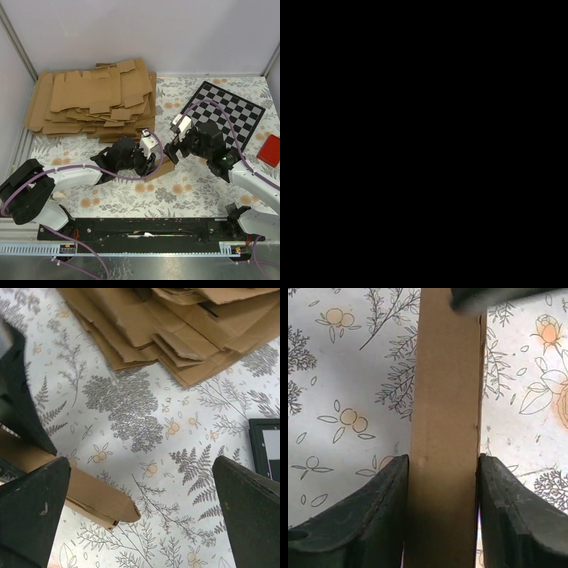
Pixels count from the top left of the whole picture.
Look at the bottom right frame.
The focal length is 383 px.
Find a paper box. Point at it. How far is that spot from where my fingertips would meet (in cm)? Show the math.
Where the fingertips would meet: at (448, 465), depth ≈ 14.9 cm
Paper box: at (447, 377), depth ≈ 13.4 cm
Forward = object depth − fingertip depth = 13.4 − 14.9 = -1.5 cm
Right of the fingertips ≈ 0.0 cm
Down from the fingertips ≈ -3.2 cm
Straight-line distance = √(forward² + right² + down²) = √((-1.5)² + 0.0² + (-3.2)²) = 3.5 cm
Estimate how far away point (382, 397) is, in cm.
22.1
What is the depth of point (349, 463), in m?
0.21
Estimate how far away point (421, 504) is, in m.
0.13
